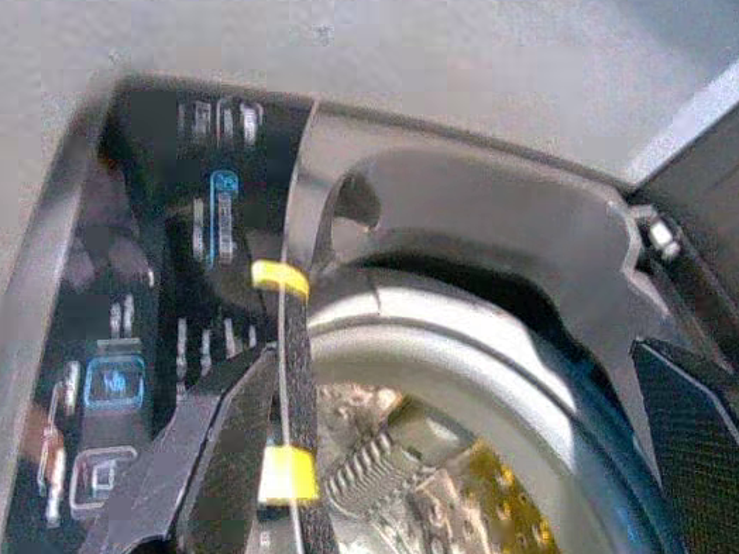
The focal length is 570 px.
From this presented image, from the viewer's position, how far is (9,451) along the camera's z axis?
176 mm

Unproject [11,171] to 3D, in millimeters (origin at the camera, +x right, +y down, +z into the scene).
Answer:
(-290, -86, 482)

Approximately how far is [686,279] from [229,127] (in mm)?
325

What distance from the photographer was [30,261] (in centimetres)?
23.9

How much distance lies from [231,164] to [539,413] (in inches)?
13.19

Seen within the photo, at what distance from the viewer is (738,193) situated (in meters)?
0.395

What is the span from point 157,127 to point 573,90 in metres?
0.384

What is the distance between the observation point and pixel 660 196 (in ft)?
1.430

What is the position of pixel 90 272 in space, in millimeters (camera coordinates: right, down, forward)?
(-106, -2, 224)

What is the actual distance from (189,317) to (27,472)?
0.070 metres

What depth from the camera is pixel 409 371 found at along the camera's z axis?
0.457 m

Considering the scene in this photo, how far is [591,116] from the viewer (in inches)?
21.33

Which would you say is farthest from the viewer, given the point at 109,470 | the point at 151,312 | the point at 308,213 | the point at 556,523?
the point at 556,523

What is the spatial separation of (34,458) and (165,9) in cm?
34.2

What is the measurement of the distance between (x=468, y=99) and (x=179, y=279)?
36.2 cm

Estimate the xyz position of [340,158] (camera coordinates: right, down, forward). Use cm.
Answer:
(-1.5, -6.4, 31.4)

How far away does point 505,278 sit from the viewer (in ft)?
1.439

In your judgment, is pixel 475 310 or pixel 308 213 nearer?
pixel 308 213

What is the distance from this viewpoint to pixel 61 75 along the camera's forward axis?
1.412 feet

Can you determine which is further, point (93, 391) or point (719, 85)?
point (719, 85)

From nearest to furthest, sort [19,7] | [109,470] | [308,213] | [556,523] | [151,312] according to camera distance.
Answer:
[109,470] → [151,312] → [308,213] → [19,7] → [556,523]

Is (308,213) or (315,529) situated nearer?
(315,529)

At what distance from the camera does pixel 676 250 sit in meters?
0.402
